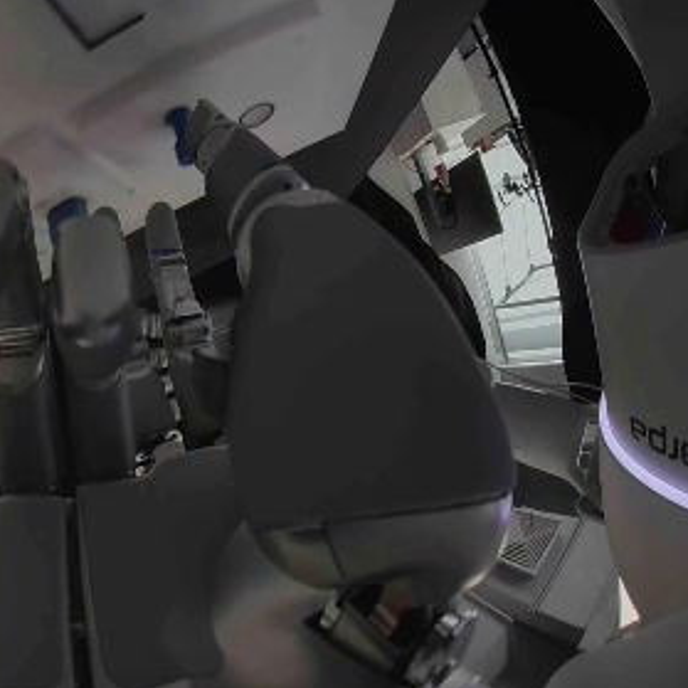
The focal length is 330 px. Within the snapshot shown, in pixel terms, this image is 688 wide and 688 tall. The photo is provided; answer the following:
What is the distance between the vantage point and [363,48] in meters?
0.157

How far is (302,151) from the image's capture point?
275mm

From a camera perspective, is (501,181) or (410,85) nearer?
(410,85)

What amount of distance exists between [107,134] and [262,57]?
0.076 m

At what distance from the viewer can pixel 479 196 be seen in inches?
64.93

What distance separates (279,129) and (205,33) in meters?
0.114

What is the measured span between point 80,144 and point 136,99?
0.036 metres

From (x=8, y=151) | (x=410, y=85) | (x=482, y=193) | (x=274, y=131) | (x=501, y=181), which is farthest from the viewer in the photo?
(x=501, y=181)

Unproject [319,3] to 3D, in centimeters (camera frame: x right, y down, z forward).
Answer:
(-0.3, -10.8, 10.6)

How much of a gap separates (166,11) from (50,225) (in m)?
0.123

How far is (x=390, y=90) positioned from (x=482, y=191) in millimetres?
1618

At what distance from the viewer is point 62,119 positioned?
8.3 cm

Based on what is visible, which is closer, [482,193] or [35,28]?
[35,28]

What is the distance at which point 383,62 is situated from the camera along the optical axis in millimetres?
188

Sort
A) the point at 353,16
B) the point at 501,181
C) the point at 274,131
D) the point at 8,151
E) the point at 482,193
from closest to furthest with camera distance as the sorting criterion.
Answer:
the point at 8,151
the point at 353,16
the point at 274,131
the point at 482,193
the point at 501,181

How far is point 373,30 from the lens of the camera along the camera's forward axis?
145 mm

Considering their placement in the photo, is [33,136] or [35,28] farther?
[33,136]

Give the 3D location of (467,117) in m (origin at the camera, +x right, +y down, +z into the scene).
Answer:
(0.711, -0.904, 1.581)

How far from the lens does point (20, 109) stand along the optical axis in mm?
64

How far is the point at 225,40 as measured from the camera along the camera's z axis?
0.316 ft

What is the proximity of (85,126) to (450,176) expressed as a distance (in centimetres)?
191.5

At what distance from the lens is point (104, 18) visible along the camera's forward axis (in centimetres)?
4.7

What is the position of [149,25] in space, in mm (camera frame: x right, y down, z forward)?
(-59, -81, 72)
